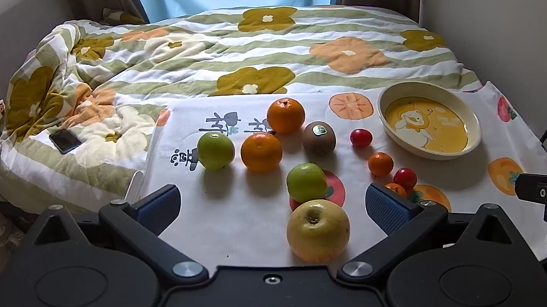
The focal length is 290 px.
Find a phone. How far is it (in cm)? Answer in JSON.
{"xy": [64, 140], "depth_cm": 75.4}
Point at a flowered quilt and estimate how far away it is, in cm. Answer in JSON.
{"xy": [107, 84], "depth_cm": 99.6}
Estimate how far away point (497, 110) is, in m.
0.474
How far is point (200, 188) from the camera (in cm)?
39.5
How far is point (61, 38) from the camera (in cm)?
86.9
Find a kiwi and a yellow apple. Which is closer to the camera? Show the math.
Kiwi: pixel (319, 136), depth ≈ 41.3 cm
Yellow apple: pixel (319, 227), depth ≈ 27.9 cm
Comparison: 27.9 < 41.3
Closer to the camera: yellow apple
